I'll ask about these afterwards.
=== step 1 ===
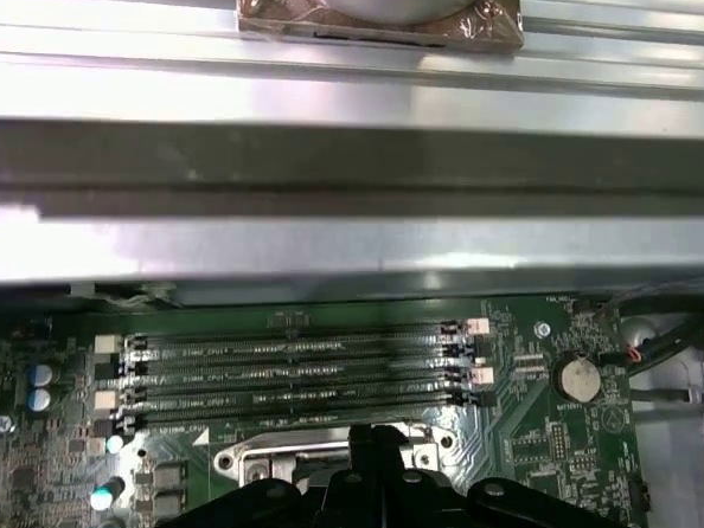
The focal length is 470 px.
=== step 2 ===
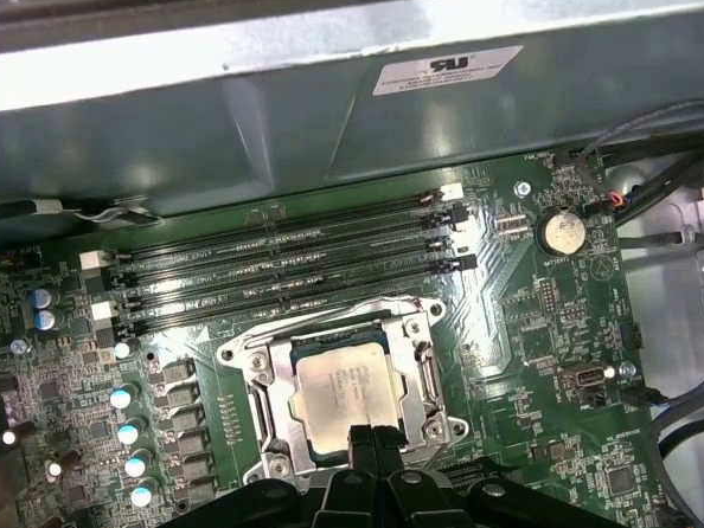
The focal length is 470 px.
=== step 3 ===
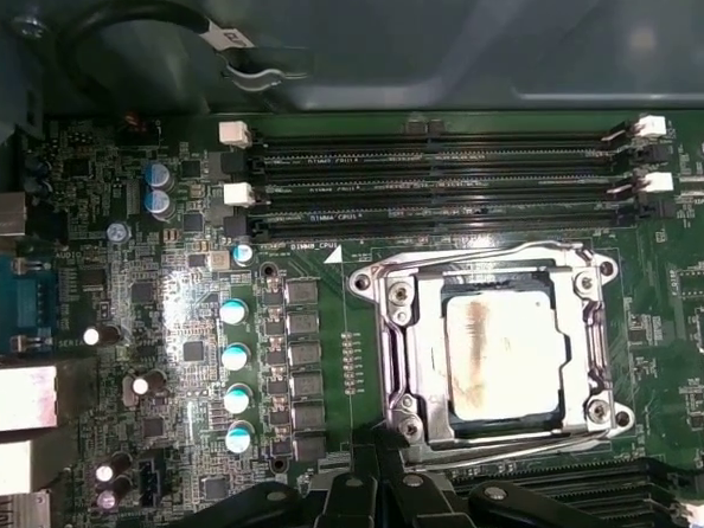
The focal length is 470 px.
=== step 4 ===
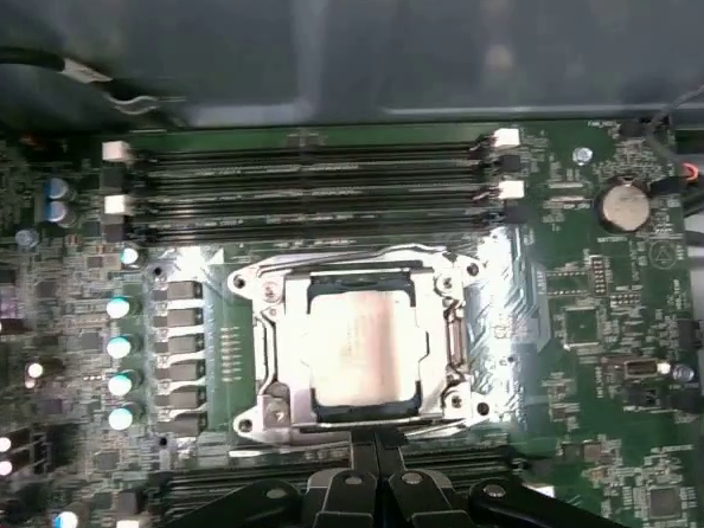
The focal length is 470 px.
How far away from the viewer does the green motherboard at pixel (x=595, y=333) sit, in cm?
19.6 cm

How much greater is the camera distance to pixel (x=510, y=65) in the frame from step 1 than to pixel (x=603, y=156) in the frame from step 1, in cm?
20.4 cm

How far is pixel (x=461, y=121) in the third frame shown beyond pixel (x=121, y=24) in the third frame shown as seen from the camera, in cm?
6.4 cm

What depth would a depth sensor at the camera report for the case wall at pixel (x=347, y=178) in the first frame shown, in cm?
5.8 cm

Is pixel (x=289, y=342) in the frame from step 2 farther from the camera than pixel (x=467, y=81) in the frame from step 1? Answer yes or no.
no

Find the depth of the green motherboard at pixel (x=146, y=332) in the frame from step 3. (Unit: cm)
15.6 cm

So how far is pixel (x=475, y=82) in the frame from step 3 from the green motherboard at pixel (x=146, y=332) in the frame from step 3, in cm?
14.0 cm

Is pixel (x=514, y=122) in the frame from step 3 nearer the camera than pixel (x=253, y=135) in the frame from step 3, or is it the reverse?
pixel (x=253, y=135) in the frame from step 3

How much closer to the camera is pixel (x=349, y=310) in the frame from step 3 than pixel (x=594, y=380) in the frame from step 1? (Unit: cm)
5.2 cm

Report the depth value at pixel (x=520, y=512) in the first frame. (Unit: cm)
9.9 cm

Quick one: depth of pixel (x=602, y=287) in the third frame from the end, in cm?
22.6 cm

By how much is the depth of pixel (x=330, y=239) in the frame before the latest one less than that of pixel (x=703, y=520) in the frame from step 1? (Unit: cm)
7.1 cm

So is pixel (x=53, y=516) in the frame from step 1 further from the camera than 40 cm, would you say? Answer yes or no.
no

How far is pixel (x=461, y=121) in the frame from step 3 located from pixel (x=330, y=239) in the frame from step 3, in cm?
6.6 cm

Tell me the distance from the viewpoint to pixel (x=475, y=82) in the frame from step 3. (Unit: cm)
16.1 cm

